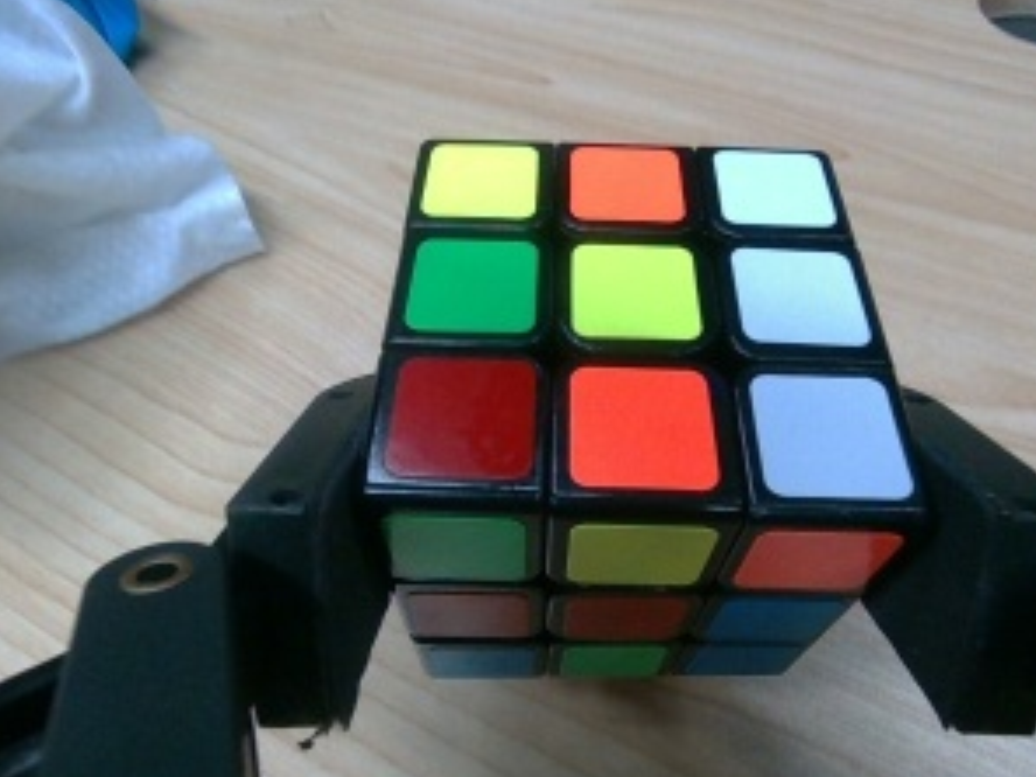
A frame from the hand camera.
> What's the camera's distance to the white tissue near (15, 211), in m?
I'd say 0.188 metres.
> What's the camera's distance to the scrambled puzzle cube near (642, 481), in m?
I'd say 0.064 metres.
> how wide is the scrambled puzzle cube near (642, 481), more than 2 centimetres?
Yes.
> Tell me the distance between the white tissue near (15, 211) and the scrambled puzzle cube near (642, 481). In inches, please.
My estimate is 7.7 inches.
